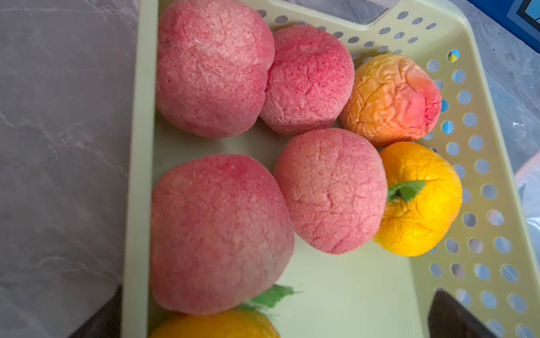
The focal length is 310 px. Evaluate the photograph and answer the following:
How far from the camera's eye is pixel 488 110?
192 millimetres

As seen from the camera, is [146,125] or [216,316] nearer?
[146,125]

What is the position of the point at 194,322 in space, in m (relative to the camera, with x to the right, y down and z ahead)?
(-0.029, 0.055, 0.130)

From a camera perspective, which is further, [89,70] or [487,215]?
[487,215]

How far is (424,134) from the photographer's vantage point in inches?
7.94

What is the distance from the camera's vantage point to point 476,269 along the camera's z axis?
8.02 inches

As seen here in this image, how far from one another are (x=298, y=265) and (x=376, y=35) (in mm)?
149

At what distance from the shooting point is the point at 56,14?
16.3 cm

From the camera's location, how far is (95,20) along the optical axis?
0.17 meters

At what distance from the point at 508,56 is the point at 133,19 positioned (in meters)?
0.48

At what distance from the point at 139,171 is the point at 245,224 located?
0.05 m

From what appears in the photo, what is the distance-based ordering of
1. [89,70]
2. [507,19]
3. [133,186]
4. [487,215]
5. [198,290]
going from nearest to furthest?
[133,186]
[198,290]
[89,70]
[487,215]
[507,19]

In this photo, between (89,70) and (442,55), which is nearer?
(89,70)

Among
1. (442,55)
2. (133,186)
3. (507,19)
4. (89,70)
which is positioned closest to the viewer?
(133,186)

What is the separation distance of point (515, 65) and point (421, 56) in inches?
12.12

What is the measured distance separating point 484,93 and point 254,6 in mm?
155

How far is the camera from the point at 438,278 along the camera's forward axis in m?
0.23

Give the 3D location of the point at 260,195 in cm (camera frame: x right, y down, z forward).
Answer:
(-0.4, 0.9, 12.9)

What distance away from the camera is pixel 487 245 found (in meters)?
0.20

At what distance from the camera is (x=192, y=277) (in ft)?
0.38

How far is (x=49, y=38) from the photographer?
160 mm

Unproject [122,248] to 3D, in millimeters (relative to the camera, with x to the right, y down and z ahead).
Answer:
(-71, 35, 161)

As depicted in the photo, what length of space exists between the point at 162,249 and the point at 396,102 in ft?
0.50
